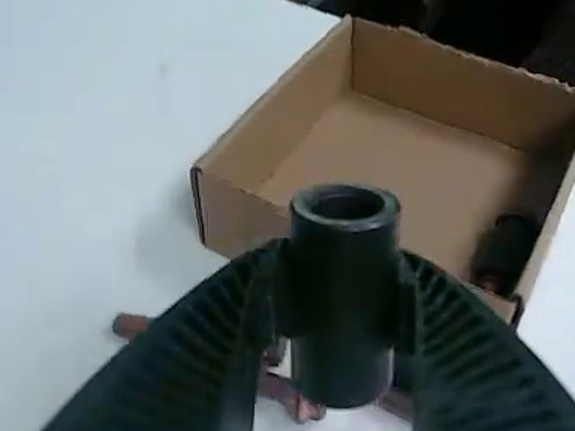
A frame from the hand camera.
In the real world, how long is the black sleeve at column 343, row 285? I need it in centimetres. 4.5 cm
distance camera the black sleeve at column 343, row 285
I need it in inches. 4.9 in
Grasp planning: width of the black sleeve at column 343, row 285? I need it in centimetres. 2.6 cm
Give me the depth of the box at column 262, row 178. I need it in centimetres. 35.7 cm
